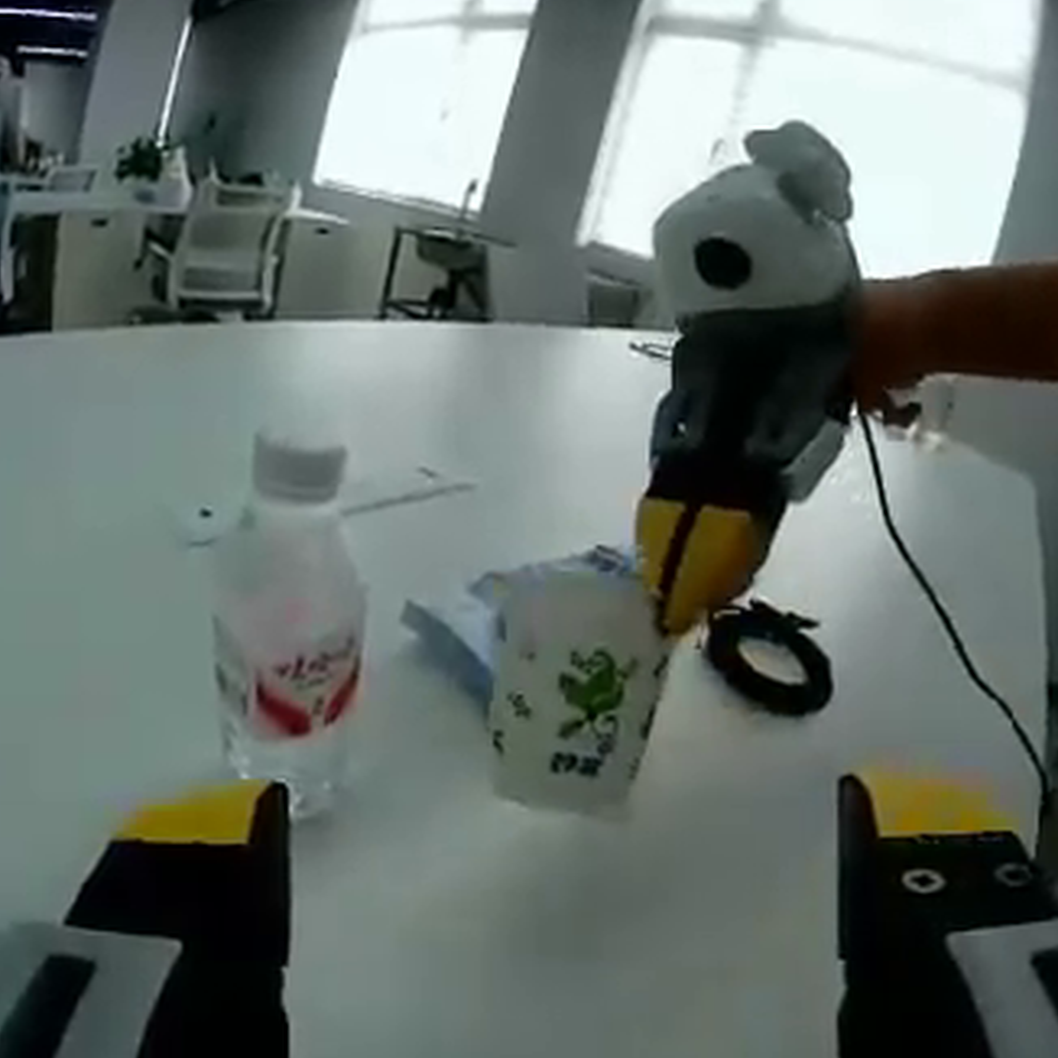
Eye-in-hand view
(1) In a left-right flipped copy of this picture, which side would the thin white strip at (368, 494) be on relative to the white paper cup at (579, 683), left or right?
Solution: right
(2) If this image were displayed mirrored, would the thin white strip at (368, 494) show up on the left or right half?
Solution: right
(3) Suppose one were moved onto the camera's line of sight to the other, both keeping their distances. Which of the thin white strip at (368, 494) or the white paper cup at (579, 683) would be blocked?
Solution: the thin white strip
